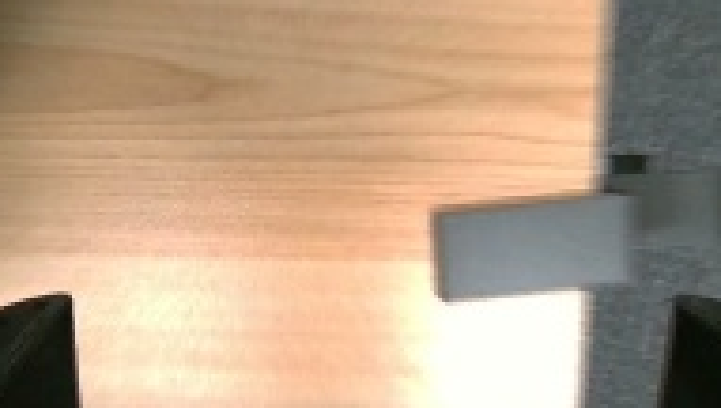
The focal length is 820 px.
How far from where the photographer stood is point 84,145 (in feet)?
0.620

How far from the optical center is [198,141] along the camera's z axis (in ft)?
0.625

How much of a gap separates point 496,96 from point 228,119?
0.061 m

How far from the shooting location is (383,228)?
7.68 inches

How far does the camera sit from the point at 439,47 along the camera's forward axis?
0.191m

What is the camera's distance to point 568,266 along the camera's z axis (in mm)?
195

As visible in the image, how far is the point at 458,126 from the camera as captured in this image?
19.3 centimetres

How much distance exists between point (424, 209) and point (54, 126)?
0.088 meters

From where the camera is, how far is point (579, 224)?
0.194 metres

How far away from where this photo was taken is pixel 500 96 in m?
0.193

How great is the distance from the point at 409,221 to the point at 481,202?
0.056ft

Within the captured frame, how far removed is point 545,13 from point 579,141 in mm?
30

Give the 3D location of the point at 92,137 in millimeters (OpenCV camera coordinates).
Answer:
(-63, -15, 189)

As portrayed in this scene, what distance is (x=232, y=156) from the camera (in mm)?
191

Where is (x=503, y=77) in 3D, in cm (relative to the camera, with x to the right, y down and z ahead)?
(3.2, -2.8, 19.2)

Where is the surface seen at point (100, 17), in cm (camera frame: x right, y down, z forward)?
(-5.9, -4.2, 18.6)

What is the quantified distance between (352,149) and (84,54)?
6.5 cm

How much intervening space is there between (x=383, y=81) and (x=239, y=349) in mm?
72
